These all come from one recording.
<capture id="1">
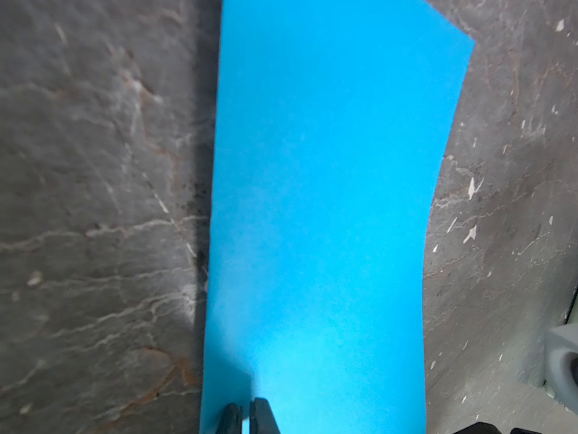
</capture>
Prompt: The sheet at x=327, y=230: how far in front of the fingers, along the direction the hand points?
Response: 2.3 centimetres.

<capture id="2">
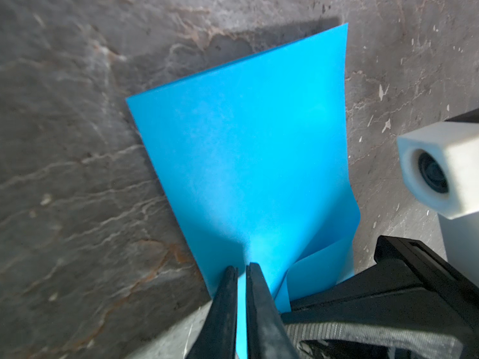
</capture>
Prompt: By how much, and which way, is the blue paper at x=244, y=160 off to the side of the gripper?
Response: Right by 0.2 centimetres.

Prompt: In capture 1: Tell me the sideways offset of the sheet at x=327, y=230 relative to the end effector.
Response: Right by 2.6 centimetres.

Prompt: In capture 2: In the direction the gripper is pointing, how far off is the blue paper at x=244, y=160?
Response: 1.4 centimetres.

